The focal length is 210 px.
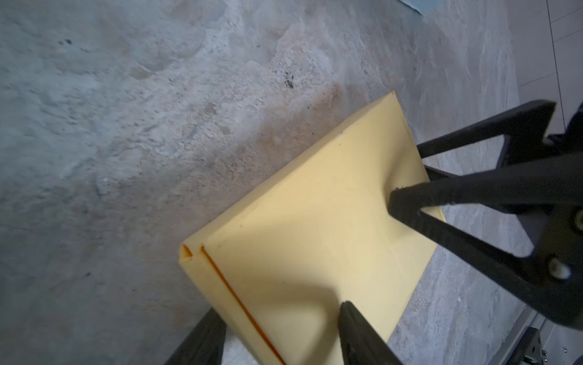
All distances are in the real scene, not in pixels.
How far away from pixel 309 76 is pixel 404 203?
0.358ft

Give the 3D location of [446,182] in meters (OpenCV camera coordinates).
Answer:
(0.075, 0.000, 0.104)

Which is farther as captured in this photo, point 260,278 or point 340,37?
point 340,37

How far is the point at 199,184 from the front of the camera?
11.0 cm

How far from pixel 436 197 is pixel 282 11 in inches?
6.04

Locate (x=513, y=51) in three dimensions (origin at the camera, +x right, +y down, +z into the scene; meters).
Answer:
(0.470, -0.258, 0.477)

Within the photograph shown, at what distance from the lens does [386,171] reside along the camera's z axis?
0.127m

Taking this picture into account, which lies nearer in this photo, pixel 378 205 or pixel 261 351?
pixel 261 351

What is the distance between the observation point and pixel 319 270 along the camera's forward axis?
9.1 centimetres

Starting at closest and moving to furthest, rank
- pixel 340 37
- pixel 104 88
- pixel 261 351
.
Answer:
pixel 261 351
pixel 104 88
pixel 340 37

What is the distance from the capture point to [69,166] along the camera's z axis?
3.28 inches

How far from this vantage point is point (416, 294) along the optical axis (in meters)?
0.207

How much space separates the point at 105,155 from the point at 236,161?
0.201 ft

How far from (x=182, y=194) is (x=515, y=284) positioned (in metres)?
0.160

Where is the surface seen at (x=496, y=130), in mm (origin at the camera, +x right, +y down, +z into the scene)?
(127, -30, 136)

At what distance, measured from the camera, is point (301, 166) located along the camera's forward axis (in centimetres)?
9.3

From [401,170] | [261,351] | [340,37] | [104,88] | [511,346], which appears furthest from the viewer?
[511,346]

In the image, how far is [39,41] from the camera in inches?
3.31

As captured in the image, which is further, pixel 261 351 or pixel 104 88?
pixel 104 88

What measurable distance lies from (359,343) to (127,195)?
0.368ft

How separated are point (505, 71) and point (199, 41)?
0.581 meters

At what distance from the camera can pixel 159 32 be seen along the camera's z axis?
0.358ft

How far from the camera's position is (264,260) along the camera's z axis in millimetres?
77
